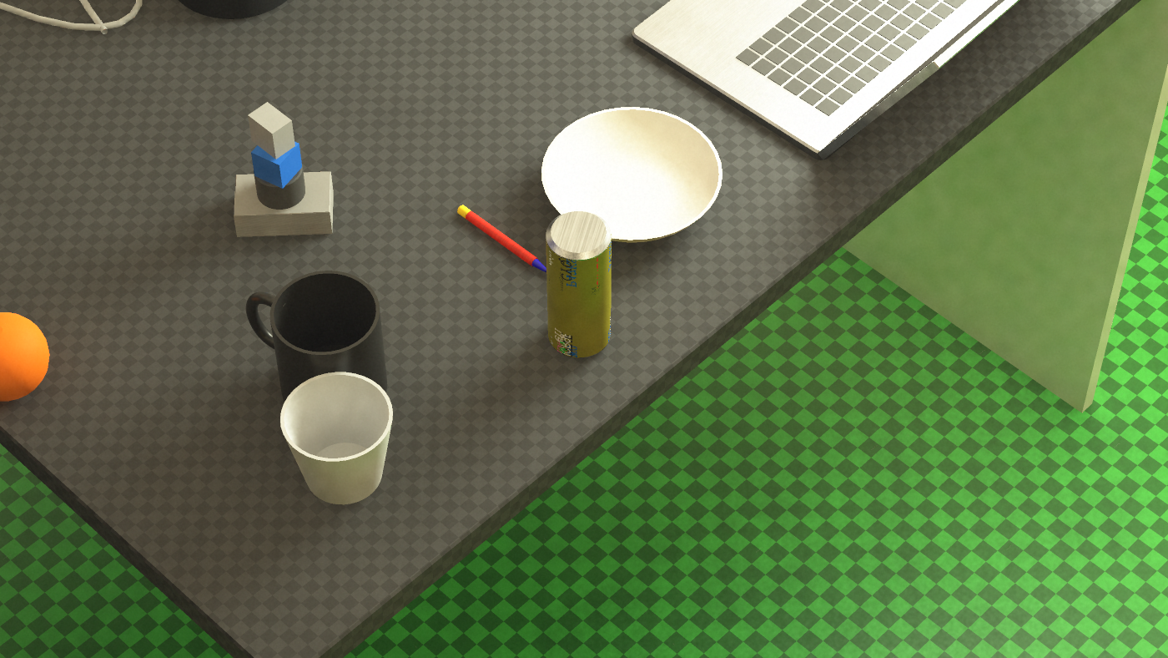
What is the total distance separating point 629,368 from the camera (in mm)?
2114

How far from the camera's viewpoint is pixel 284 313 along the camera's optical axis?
2059 millimetres

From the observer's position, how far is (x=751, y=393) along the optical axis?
9.943 ft

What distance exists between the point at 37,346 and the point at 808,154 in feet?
2.30

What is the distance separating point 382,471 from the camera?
2.03 m

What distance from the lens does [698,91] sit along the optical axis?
7.613ft

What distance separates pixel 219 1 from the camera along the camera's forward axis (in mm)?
2361

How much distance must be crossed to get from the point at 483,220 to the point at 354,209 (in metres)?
0.12

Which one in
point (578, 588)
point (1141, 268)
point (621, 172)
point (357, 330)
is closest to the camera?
point (357, 330)

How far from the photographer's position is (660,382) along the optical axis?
211.5 centimetres

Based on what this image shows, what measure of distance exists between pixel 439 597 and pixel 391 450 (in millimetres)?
812

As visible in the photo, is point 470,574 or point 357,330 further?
point 470,574

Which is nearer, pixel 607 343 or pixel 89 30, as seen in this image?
pixel 607 343

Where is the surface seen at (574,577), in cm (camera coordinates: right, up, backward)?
(-1.1, -28.2, -286.4)

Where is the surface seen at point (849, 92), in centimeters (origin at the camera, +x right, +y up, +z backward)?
(24.3, 21.6, -230.2)

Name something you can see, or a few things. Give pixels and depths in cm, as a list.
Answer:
- mug (321,327): 210.6 cm
- bowl (633,172): 225.1 cm

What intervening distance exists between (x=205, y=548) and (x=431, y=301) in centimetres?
30.7

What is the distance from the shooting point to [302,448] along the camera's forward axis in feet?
6.66
